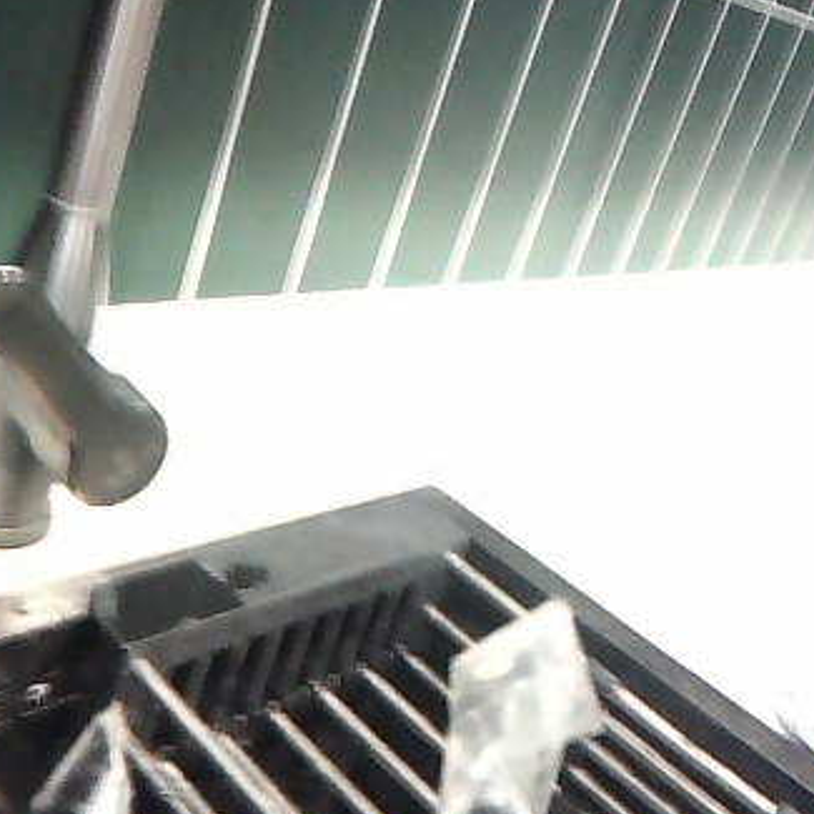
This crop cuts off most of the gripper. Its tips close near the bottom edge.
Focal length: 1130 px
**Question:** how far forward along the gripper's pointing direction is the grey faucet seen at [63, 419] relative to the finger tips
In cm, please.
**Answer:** 25.2 cm or so.

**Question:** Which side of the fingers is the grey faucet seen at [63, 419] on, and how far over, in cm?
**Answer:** Best guess: 10.2 cm to the left.

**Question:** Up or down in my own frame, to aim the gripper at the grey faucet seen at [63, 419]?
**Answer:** The gripper should go down.

